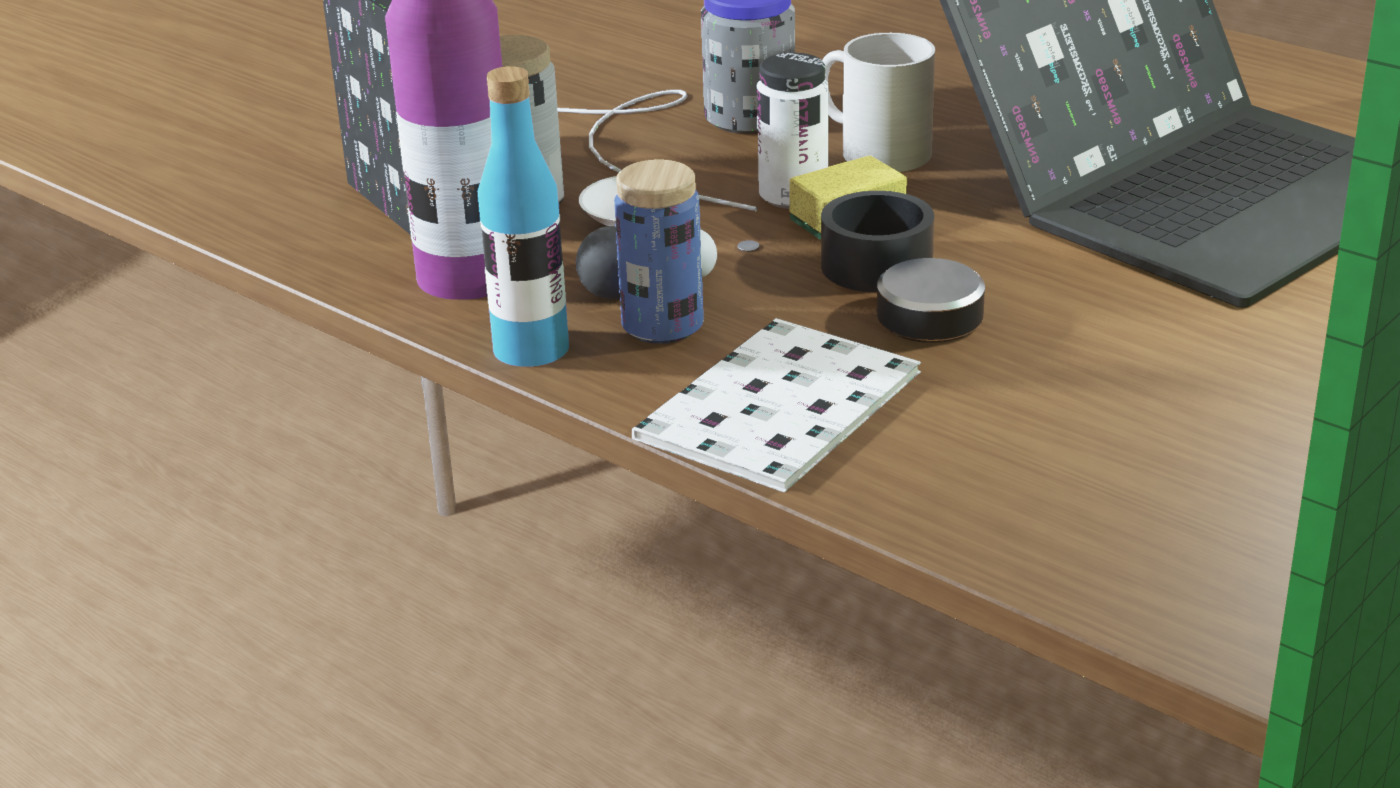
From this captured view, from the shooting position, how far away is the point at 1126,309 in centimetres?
160.2

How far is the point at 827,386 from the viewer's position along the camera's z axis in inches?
58.96

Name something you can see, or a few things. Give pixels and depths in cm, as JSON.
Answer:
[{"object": "laptop", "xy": [1152, 141], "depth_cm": 182.9}, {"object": "jar", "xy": [790, 122], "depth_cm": 172.9}]

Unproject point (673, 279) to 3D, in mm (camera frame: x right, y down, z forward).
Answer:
(-21, -89, 1545)

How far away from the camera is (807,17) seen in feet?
7.169

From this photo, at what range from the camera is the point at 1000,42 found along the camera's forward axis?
173.6cm

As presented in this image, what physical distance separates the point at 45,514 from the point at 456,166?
172.5 cm

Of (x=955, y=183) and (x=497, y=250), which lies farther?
(x=955, y=183)

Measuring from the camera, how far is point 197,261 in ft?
5.771

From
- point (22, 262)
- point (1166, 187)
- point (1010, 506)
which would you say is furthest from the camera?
point (22, 262)

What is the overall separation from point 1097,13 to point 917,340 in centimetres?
43.4

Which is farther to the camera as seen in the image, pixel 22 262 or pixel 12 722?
pixel 22 262

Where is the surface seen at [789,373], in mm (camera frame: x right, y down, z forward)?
(68, -16, 1516)

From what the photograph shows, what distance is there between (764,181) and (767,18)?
186mm

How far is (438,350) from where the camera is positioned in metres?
1.582

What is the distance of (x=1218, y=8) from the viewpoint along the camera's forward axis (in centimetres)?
474.5

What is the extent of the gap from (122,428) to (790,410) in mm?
2072

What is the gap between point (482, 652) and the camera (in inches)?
107.97
